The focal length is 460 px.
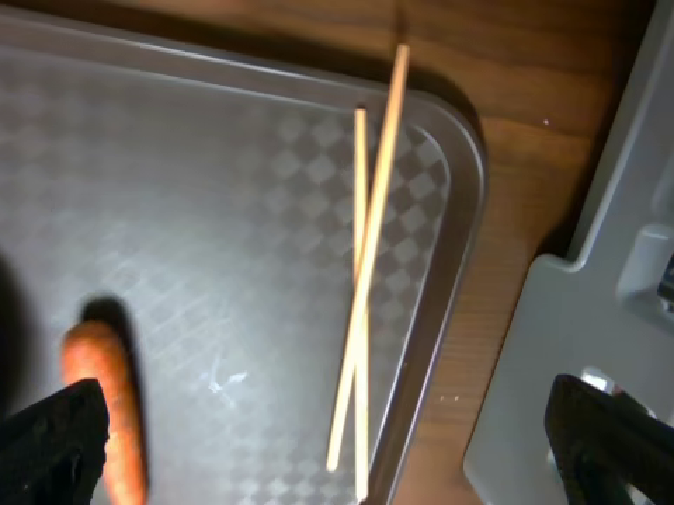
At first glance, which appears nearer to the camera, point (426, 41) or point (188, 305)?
point (426, 41)

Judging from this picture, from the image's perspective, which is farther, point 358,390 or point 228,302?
point 358,390

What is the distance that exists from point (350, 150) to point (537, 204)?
0.108 m

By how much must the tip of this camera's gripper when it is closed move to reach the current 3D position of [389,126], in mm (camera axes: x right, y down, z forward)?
(28, -92, 114)

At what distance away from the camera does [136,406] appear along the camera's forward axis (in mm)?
249

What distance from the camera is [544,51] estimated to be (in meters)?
0.224

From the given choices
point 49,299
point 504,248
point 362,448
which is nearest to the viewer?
point 49,299

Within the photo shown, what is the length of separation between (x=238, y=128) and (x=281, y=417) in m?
0.167

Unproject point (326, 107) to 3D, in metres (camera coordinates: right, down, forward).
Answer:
(-0.005, -0.068, 0.213)

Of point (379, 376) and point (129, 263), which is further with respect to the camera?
point (379, 376)

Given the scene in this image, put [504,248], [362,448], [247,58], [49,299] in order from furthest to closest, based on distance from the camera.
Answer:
[362,448]
[504,248]
[49,299]
[247,58]

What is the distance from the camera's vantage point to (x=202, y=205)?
0.721 feet

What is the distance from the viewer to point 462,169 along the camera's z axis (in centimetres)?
22.8

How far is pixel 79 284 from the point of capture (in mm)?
222

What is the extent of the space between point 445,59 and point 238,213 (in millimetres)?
124

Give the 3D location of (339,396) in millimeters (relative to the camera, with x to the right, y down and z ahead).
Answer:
(1, 83, 264)

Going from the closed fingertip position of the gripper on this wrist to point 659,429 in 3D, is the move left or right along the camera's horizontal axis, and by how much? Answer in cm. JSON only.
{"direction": "right", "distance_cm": 5.4}

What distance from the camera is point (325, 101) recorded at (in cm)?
21.2

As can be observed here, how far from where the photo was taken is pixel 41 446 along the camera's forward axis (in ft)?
0.236

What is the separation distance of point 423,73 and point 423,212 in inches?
2.68

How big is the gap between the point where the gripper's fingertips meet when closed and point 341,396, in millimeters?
176

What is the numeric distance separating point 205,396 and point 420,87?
20.1 centimetres

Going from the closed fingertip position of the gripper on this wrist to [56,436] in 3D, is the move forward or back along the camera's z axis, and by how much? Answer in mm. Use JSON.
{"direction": "back", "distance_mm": 19}

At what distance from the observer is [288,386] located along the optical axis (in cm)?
26.2

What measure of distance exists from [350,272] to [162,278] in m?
0.098

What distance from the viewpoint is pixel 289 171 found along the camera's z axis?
22.1 centimetres

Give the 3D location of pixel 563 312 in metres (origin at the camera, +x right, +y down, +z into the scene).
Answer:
(0.115, 0.030, 0.235)
